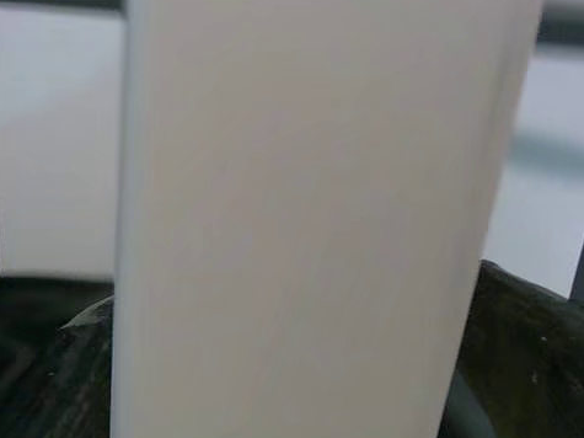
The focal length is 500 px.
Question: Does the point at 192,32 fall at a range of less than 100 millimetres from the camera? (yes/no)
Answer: yes

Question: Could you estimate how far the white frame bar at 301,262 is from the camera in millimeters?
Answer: 60 millimetres

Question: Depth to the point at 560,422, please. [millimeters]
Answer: 65 millimetres

